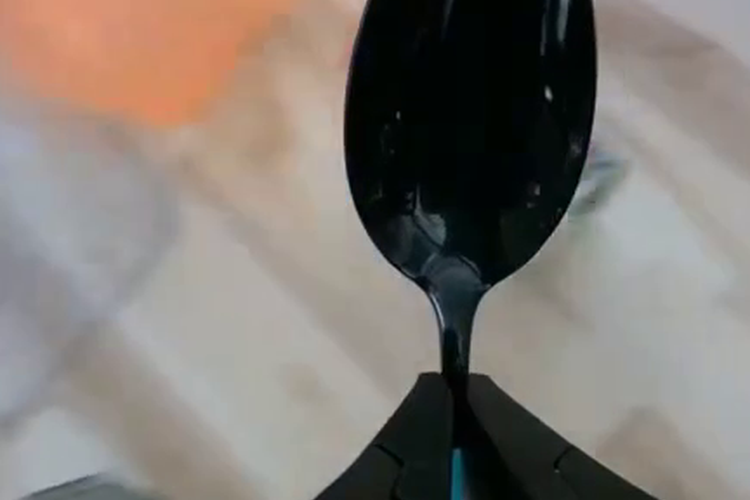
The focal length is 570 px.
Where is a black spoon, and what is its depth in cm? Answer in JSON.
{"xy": [467, 124], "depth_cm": 9.9}
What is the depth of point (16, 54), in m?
0.286
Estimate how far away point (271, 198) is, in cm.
25.2
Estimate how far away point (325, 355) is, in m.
0.242
